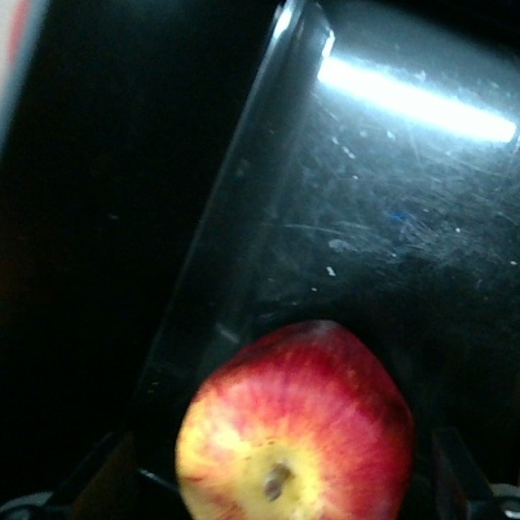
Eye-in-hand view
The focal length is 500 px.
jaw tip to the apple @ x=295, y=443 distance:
3 cm
